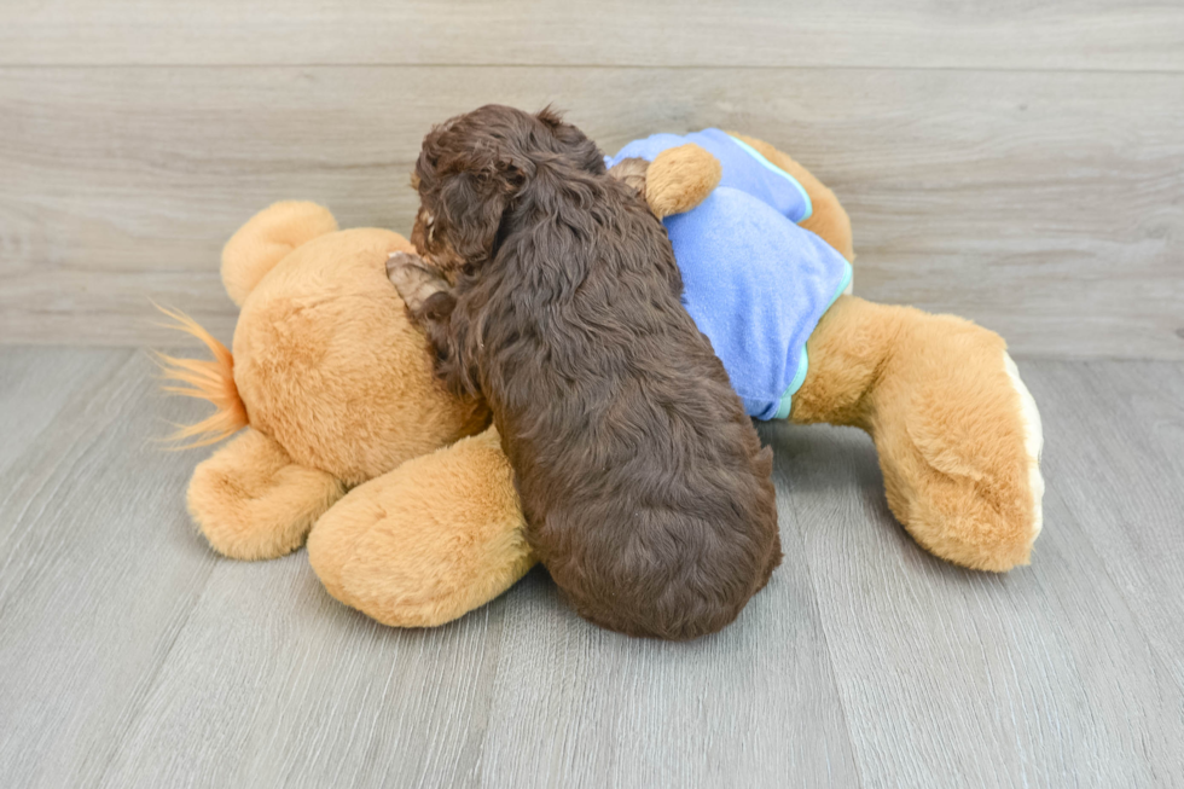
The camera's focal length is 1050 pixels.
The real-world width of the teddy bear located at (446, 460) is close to 0.215 m.
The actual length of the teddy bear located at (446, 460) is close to 0.462 m.
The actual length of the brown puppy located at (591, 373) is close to 0.277 m.
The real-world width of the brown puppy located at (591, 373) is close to 0.106 m.
